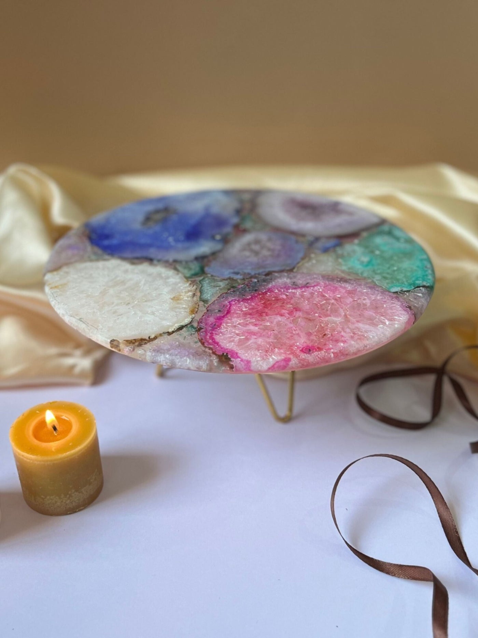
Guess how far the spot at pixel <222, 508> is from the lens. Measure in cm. 73.5 centimeters
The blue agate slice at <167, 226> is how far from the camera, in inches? 33.0 inches
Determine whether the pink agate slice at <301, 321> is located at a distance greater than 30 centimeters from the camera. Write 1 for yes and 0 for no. 1
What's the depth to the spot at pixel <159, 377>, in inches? 34.7 inches
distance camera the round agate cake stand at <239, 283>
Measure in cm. 74.4 centimeters
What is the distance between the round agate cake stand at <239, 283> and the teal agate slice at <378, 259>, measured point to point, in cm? 11.7 centimeters
